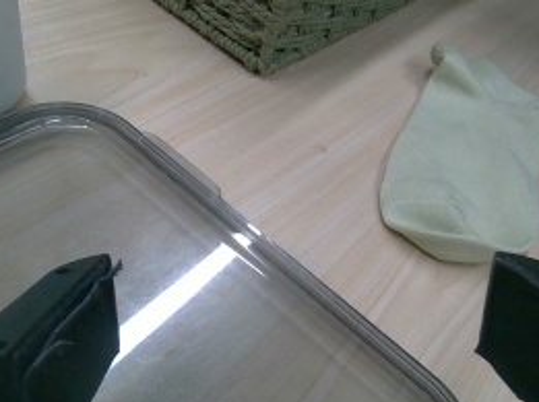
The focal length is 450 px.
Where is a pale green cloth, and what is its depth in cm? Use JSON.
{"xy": [461, 198], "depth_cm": 21.5}
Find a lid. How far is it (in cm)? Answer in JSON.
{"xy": [263, 396], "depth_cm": 13.6}
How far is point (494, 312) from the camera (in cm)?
7.8
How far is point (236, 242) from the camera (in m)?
0.167
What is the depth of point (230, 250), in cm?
16.5
